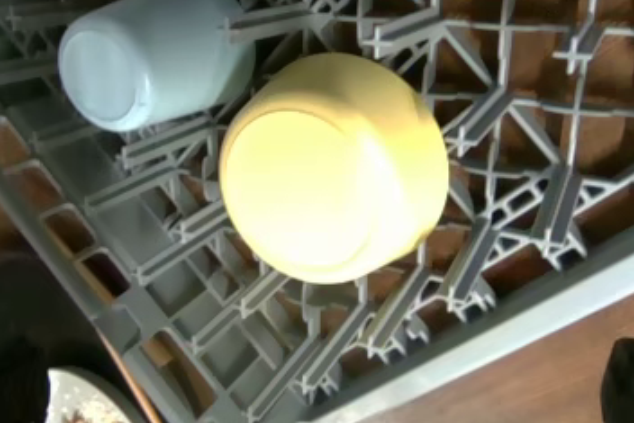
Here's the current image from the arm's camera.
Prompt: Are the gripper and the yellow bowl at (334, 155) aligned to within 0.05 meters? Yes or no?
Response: Yes

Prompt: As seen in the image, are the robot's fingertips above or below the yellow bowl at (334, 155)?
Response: Below

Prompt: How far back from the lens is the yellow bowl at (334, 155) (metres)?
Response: Approximately 0.260 meters

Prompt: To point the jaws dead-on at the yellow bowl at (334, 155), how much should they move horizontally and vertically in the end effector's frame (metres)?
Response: 0.004 meters to the right, then 0.038 meters down

